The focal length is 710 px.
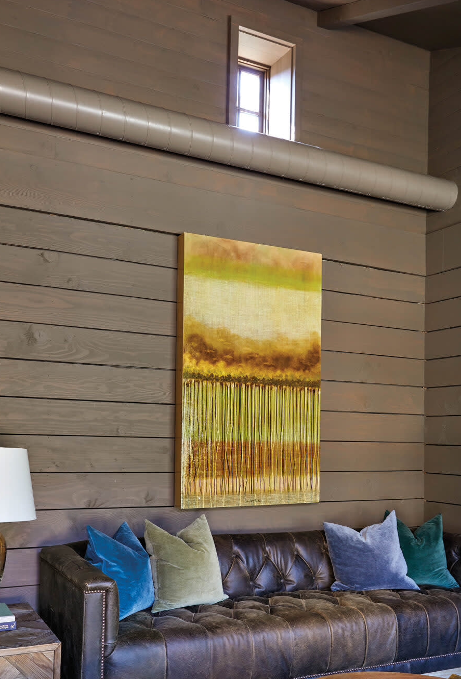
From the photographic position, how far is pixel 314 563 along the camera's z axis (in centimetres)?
407

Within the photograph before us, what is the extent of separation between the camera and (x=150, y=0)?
14.0 feet

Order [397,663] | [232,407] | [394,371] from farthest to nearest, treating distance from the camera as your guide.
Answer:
1. [394,371]
2. [232,407]
3. [397,663]

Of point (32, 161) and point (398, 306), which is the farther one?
point (398, 306)

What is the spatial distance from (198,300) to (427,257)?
1928mm

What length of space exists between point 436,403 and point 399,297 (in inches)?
31.2

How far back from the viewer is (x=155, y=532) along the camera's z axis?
3556 millimetres

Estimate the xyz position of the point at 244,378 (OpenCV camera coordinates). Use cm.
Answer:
(9, 24, 425)

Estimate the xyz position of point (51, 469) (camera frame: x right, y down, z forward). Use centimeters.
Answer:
(-94, 69, 372)

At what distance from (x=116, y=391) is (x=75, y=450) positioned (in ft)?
1.28

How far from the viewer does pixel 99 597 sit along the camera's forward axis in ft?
9.26

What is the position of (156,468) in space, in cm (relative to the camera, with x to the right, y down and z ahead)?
(-42, 74, 400)

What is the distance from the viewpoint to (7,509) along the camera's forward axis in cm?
295

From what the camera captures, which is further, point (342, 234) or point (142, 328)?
point (342, 234)

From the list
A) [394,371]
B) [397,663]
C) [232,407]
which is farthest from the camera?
[394,371]

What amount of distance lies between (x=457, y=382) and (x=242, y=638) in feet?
8.13

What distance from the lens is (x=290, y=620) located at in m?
3.26

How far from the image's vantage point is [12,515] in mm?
2971

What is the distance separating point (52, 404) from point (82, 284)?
675 millimetres

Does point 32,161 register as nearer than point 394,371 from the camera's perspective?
Yes

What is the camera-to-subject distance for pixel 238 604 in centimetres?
352

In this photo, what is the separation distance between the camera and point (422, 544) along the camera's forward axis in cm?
415

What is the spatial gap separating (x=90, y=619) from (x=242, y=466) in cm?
157
